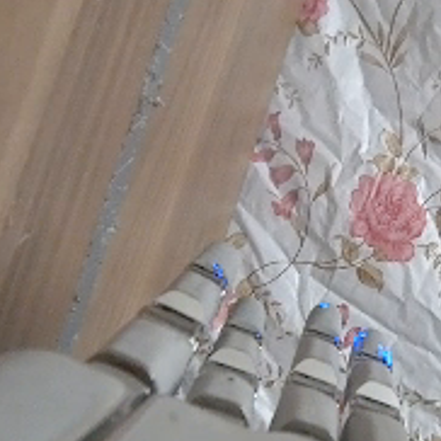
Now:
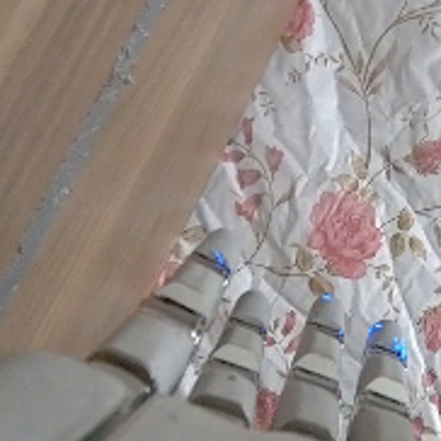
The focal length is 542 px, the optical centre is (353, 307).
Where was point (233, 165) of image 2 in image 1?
[265, 165]
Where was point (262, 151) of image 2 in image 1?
[292, 144]
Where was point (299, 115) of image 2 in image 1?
[324, 100]
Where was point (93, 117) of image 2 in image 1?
[127, 148]
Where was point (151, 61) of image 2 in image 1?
[176, 77]
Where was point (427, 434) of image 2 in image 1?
out of view
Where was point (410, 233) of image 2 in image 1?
out of view
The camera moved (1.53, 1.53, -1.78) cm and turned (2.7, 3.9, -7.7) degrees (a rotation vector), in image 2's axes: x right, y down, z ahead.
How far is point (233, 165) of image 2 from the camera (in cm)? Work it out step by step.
Same point in image 1: (265, 165)
Lens distortion: small, but non-square pixels can throw off triangulation
Depth by eye ≈ 54.0 cm
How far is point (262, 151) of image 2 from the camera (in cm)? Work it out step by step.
Same point in image 1: (292, 144)
Lens distortion: small, but non-square pixels can throw off triangulation
Depth by eye ≈ 54.3 cm
